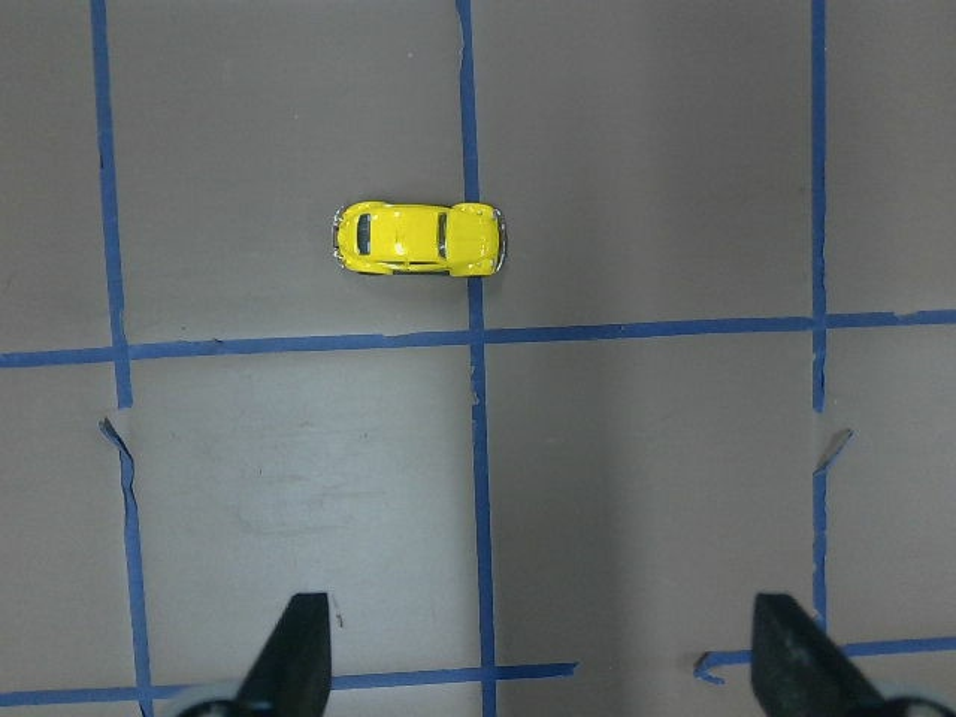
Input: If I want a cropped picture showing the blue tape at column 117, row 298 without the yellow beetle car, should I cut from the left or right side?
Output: right
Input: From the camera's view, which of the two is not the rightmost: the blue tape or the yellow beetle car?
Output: the blue tape
